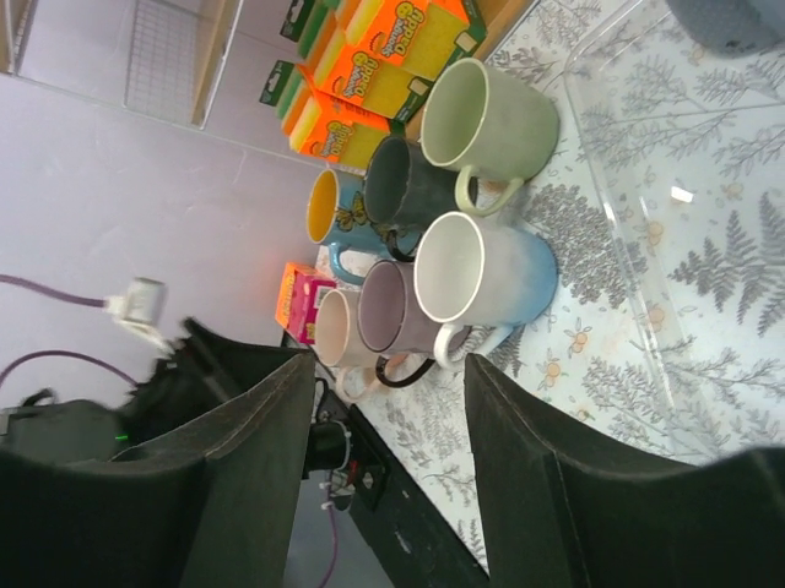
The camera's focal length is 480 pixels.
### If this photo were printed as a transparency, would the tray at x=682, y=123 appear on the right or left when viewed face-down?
left

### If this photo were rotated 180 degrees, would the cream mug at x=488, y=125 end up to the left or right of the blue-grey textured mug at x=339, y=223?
left

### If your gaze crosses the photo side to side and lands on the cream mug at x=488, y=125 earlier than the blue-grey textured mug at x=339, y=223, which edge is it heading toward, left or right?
left

